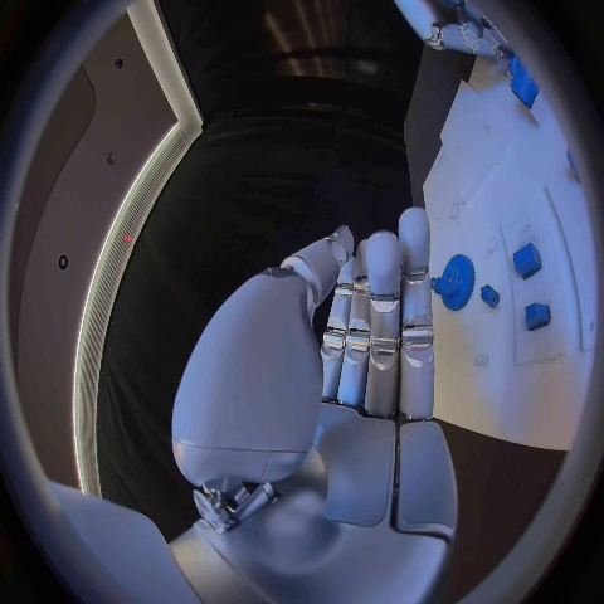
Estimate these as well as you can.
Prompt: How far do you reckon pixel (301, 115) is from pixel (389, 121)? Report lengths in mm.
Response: The distance is about 658 millimeters.

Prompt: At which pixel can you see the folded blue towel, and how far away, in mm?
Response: I don't see a folded blue towel.

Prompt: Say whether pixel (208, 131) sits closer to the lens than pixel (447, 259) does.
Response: no

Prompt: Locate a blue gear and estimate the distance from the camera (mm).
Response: (456, 278), 159 millimeters

